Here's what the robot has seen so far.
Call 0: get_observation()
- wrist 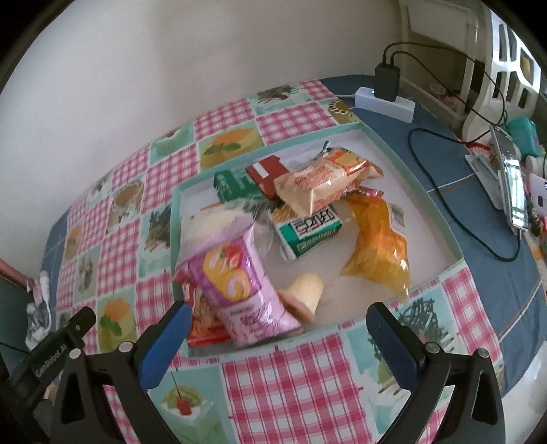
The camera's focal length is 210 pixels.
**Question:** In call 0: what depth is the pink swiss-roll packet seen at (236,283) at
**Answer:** 13.3 cm

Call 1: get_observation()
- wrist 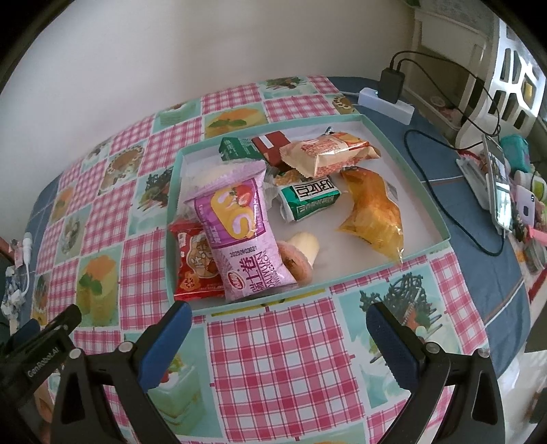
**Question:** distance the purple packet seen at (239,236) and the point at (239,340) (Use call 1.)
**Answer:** 9.8 cm

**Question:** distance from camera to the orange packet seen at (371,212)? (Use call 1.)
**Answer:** 15.2 cm

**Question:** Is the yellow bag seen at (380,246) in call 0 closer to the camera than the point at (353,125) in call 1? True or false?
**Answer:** True

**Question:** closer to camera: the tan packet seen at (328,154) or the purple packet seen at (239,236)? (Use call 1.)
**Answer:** The purple packet

